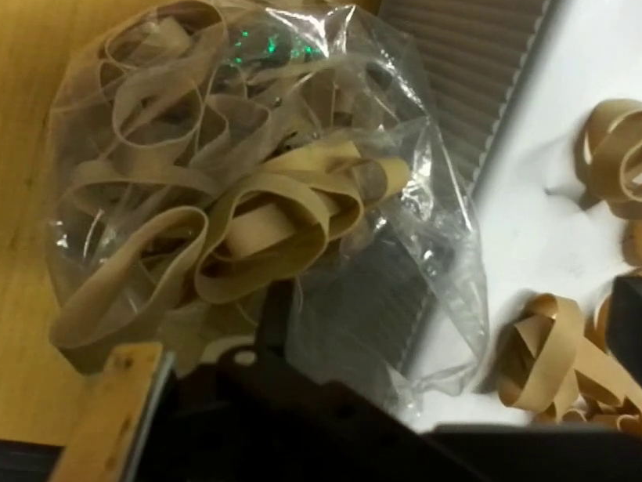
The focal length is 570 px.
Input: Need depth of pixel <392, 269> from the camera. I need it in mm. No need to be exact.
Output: 234 mm
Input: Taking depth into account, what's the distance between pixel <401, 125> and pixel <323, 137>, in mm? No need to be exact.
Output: 32 mm
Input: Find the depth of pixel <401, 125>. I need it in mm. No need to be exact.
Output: 202 mm
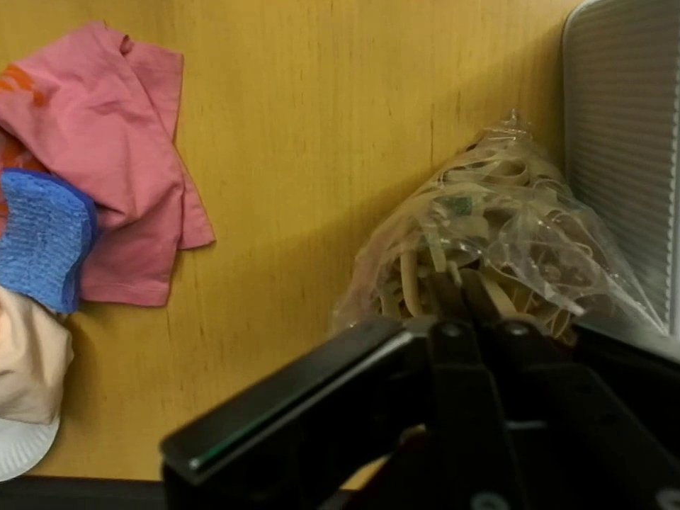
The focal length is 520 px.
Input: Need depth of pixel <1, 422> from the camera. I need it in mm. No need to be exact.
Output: 538 mm
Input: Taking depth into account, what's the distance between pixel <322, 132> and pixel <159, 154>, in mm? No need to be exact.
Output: 131 mm
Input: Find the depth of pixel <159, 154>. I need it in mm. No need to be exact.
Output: 421 mm
